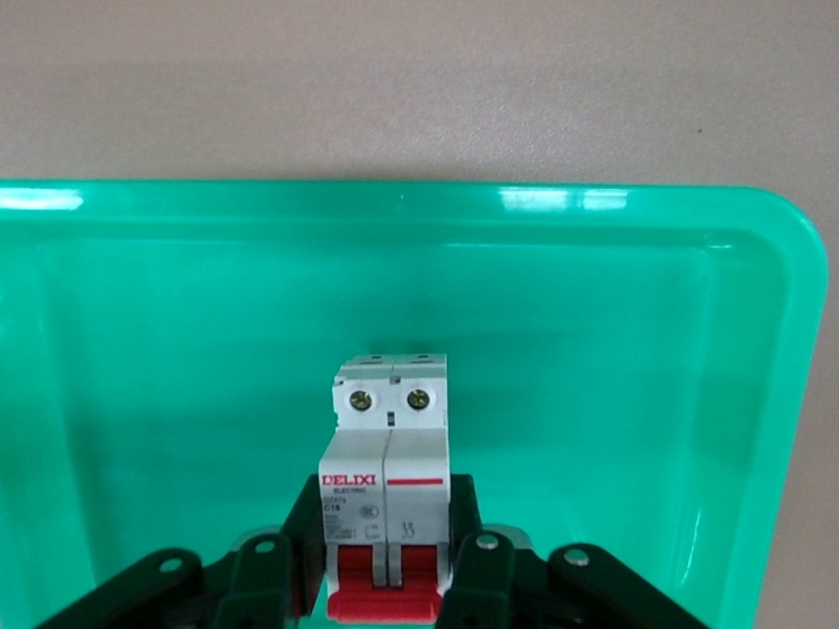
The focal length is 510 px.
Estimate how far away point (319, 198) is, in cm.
17.1
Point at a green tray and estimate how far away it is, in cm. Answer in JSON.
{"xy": [624, 328], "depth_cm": 21.0}
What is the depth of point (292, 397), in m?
0.222
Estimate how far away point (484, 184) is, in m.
0.169
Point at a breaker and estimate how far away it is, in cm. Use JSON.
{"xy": [386, 478], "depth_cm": 13.9}
